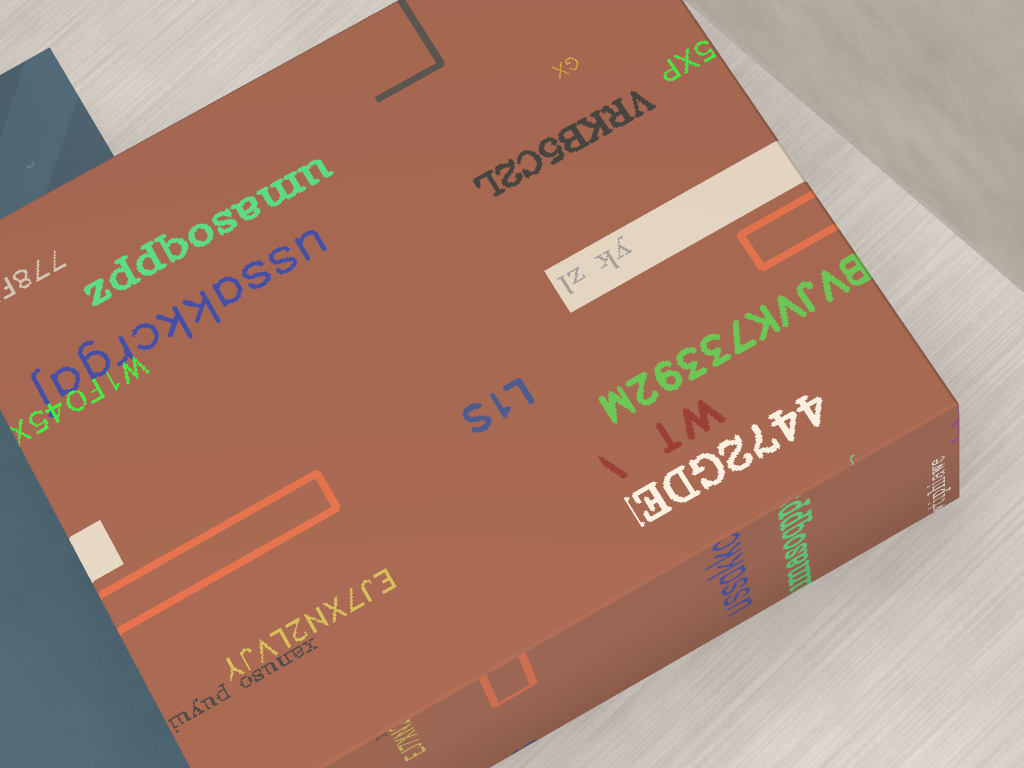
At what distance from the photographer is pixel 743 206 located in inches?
30.73

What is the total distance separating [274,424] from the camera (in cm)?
77.4

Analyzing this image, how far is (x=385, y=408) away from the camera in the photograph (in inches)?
30.39

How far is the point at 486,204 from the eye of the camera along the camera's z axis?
79.0cm

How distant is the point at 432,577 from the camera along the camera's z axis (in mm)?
753

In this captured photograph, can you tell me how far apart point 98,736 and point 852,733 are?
0.190 meters

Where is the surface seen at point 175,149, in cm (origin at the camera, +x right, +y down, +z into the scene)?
(-8.5, -5.9, 80.7)

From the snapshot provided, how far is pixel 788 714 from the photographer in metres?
0.795

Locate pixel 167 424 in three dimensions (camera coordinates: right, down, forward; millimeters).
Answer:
(-83, 10, 778)

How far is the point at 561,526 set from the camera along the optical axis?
0.754 metres

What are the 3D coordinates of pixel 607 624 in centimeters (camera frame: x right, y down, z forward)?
(2.2, 5.7, 75.6)

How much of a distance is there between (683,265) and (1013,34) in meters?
0.304

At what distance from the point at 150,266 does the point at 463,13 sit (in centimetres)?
10.2

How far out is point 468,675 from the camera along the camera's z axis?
743 mm

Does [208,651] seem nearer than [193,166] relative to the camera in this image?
Yes

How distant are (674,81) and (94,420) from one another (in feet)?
0.543

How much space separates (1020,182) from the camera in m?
1.132

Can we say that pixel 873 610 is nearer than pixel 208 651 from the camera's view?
No

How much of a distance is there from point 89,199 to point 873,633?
0.735ft

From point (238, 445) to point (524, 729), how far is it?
99 millimetres
